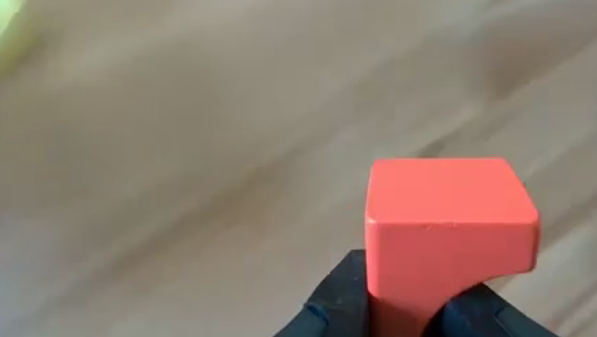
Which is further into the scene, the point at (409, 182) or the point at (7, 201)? The point at (7, 201) sits farther back.
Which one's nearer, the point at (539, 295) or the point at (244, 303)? That's the point at (244, 303).
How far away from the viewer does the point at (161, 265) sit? I'd estimate 7.0 in.
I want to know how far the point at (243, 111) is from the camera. It's 7.3 in away.
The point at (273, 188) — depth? It's roughly 7.4 in from the lens.
